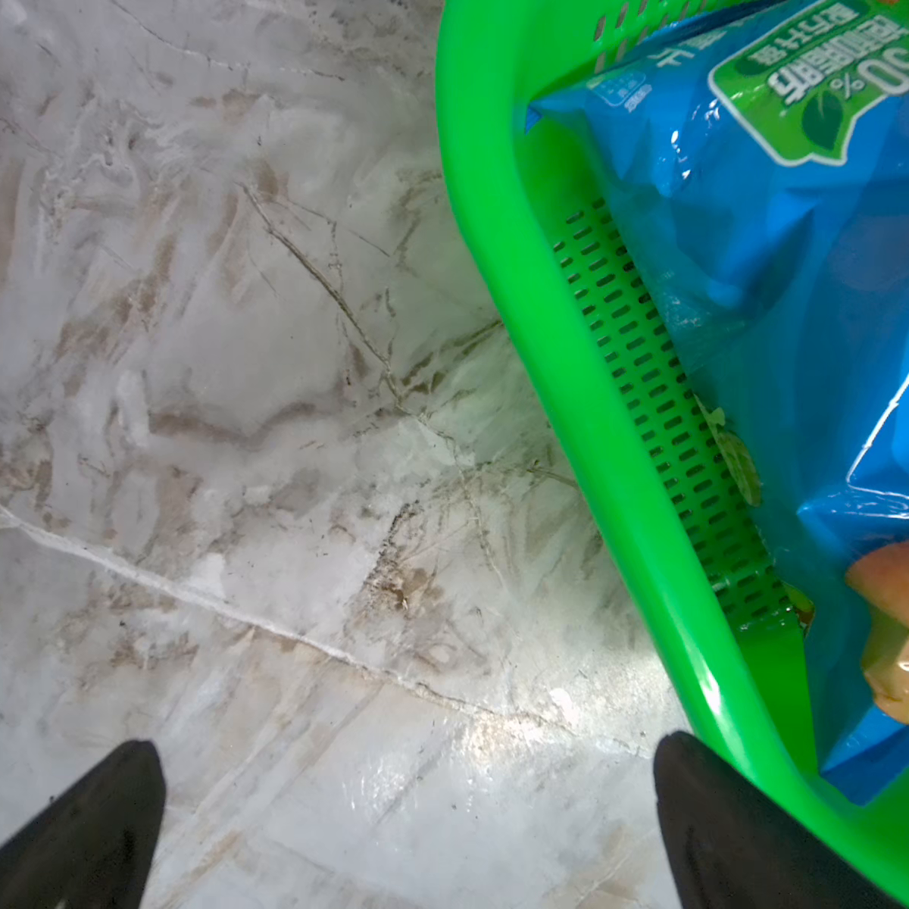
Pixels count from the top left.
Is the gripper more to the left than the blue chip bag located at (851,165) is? yes
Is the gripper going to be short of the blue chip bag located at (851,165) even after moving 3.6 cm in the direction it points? yes
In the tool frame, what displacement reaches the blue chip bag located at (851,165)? 10.7 cm right, 9.3 cm up, 7.7 cm forward
